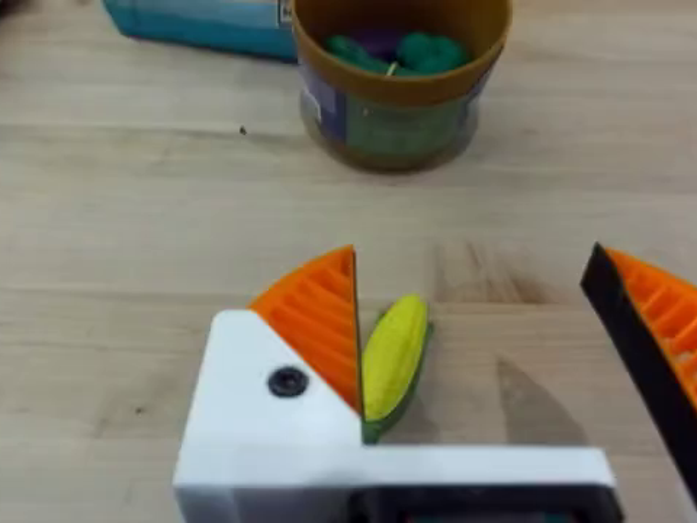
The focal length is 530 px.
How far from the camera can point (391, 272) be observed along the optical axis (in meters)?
0.277

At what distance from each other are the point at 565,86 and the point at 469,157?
64 millimetres

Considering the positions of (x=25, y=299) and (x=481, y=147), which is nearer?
(x=25, y=299)

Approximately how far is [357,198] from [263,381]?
188 millimetres

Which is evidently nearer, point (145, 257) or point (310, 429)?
point (310, 429)

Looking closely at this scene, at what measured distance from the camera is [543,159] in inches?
11.89

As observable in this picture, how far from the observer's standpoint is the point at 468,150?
0.979 feet

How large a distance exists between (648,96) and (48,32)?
336 mm

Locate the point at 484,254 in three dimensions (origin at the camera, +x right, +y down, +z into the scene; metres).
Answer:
(0.072, -0.003, 0.282)

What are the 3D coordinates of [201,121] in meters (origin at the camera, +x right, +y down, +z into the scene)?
(-0.083, -0.079, 0.300)

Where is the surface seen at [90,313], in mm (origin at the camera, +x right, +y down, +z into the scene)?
(-128, 26, 262)

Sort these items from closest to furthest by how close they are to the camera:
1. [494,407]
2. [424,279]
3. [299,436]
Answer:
[299,436] < [494,407] < [424,279]

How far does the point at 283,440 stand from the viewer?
9.9 cm

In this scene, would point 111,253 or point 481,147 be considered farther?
point 481,147

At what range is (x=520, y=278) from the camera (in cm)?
27.8

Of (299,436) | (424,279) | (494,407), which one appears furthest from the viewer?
(424,279)

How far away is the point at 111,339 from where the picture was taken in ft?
0.842

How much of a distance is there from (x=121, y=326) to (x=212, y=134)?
11.6cm

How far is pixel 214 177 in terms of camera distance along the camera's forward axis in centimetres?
29.1

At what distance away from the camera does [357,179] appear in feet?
0.953

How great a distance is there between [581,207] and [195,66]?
230mm

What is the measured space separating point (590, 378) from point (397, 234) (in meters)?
0.120

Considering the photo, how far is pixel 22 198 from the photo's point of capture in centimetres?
28.5
